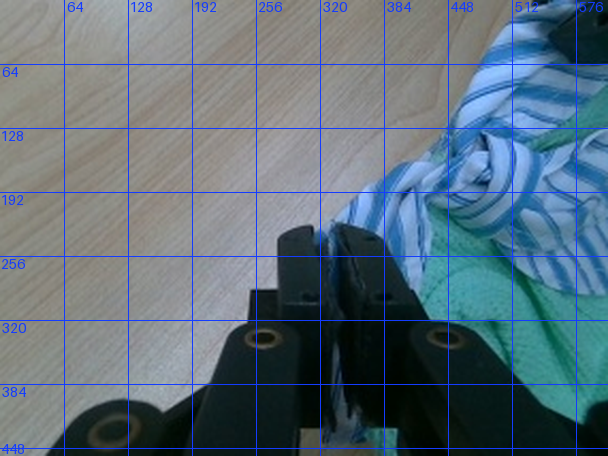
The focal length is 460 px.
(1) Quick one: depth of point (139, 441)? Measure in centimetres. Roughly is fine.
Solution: 5
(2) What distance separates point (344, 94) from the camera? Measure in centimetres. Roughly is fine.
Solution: 19
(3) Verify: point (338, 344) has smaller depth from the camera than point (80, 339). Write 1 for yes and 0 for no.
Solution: 1
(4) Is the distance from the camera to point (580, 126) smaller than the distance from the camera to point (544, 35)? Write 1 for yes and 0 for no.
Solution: 0
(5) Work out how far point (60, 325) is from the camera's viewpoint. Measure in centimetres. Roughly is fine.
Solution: 15
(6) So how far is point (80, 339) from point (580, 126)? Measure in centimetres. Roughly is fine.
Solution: 17
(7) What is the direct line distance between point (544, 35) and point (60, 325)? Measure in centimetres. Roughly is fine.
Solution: 16
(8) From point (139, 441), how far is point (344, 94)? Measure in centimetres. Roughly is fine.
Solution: 17
